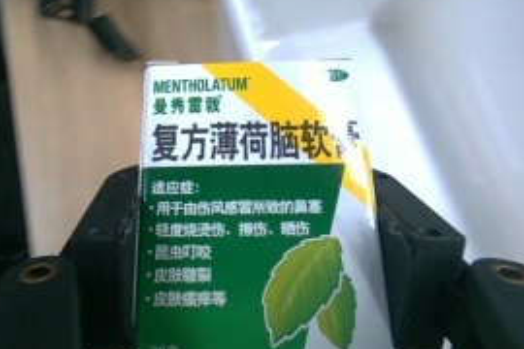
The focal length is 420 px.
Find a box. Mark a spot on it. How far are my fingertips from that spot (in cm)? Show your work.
Where the fingertips would meet: pixel (241, 204), depth ≈ 11.2 cm
Box: pixel (262, 299), depth ≈ 8.2 cm
Ahead = object depth − fingertip depth = 8.2 − 11.2 = -3.0 cm
Right of the fingertips ≈ 0.2 cm
Down from the fingertips ≈ 1.6 cm
Total distance = √(ahead² + right² + down²) = √((-3.0)² + 0.2² + 1.6²) = 3.4 cm
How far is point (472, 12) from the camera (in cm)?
27.1
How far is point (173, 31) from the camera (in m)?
0.34
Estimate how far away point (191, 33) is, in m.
0.34
